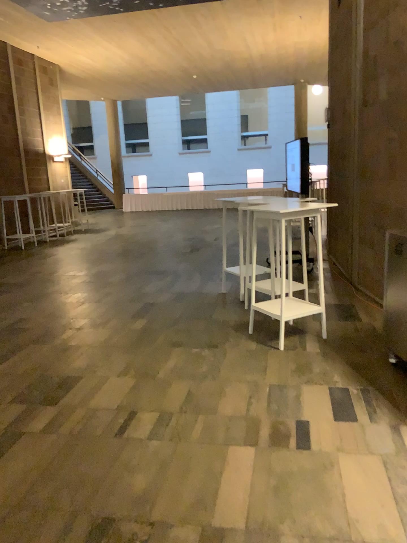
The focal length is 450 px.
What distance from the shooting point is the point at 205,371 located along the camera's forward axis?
3.46 meters

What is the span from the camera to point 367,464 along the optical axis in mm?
2285

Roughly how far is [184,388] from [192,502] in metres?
1.15

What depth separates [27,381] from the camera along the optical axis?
3412mm

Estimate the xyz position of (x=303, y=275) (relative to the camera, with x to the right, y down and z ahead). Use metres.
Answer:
(1.02, 0.10, 4.55)

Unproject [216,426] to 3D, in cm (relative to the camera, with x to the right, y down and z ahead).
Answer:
(8, 97, 271)

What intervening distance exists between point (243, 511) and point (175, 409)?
3.24ft

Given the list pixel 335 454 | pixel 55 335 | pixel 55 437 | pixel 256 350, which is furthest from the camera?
pixel 55 335

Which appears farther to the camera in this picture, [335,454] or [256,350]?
[256,350]

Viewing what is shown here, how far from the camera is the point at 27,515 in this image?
2.04 metres

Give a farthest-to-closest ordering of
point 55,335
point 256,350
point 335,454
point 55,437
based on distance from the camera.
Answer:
point 55,335, point 256,350, point 55,437, point 335,454

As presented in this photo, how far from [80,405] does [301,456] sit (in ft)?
4.89

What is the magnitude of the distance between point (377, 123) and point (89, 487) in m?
4.17

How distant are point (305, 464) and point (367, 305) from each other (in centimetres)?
286

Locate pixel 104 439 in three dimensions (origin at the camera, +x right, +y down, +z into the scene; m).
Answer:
(-0.58, 1.01, 2.63)

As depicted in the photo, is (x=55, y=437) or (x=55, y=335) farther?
(x=55, y=335)

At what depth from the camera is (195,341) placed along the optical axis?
160 inches

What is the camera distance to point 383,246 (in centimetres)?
454

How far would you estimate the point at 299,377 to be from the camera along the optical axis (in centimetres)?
329

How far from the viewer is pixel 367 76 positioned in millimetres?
4703

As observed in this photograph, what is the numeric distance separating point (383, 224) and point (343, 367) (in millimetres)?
1838

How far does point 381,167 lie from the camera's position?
4.55 m

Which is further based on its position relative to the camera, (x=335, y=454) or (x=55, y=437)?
(x=55, y=437)
